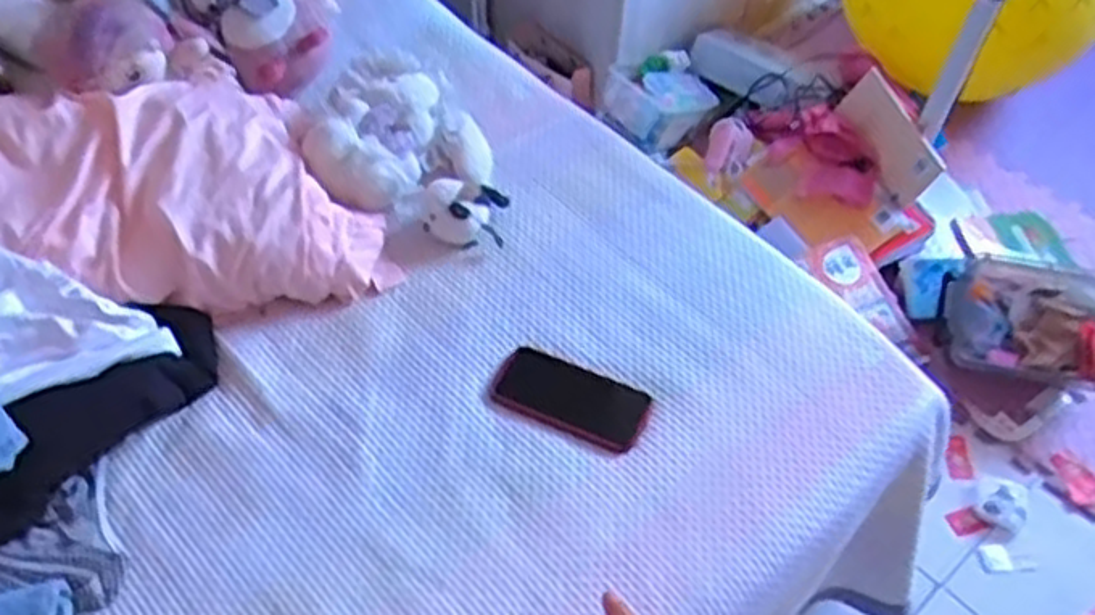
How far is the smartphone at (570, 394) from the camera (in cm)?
111.3
